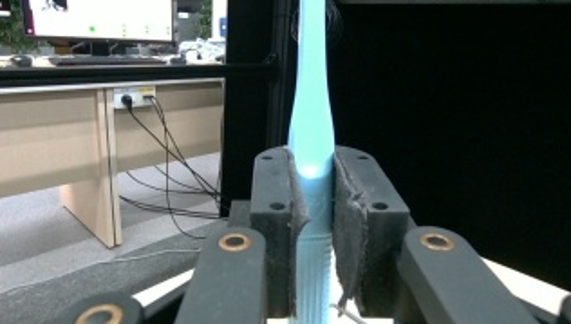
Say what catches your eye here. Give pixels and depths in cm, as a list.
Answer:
- handle [313,160]: 9.8 cm

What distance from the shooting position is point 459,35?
102.0 cm

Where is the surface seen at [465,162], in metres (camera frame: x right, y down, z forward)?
(0.487, -0.001, 1.069)

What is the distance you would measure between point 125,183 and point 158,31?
829 mm

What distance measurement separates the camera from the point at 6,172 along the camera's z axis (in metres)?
1.26

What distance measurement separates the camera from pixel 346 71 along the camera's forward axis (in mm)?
1260

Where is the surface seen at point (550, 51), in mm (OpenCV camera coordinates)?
(611, -255, 901)

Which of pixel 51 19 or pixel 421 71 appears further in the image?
pixel 51 19

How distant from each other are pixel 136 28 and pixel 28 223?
101.3 centimetres

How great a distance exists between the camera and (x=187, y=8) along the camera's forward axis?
4.08 metres

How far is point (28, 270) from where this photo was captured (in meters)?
1.46

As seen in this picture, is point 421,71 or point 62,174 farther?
point 62,174

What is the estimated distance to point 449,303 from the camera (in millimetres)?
56

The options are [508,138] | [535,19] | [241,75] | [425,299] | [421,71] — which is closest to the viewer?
[425,299]

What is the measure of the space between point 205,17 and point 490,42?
344.7 cm

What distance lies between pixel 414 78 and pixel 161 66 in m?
0.70

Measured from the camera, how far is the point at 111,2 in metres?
1.61

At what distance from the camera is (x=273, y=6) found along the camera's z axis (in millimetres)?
1274
